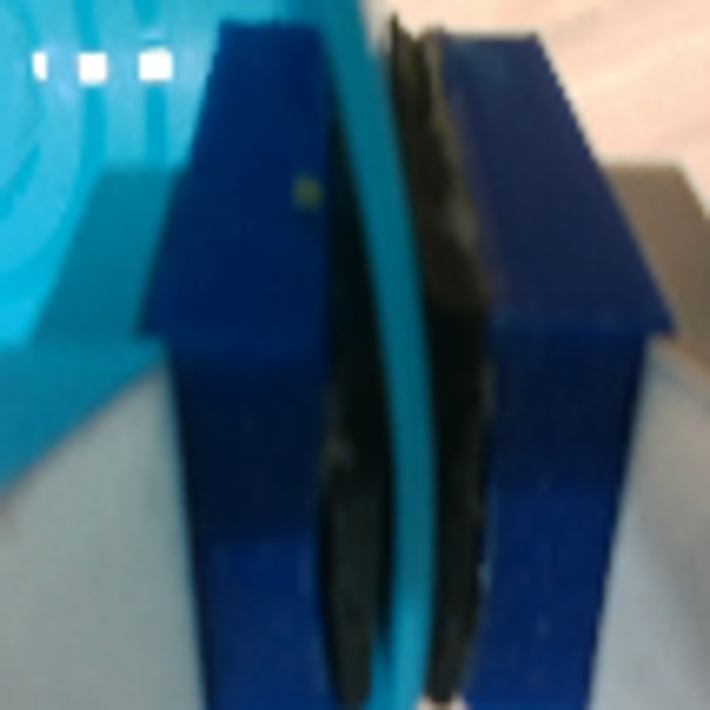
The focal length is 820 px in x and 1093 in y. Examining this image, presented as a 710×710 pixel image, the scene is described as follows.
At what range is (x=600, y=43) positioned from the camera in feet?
0.727

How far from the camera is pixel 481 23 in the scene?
21.8cm

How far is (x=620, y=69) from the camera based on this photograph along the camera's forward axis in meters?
0.225

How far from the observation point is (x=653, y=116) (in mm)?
231

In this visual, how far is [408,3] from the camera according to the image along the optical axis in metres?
0.214

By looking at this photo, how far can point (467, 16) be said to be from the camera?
21.7 centimetres

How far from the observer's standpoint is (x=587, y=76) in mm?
225

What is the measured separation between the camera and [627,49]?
0.223 m

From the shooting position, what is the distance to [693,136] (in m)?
0.234
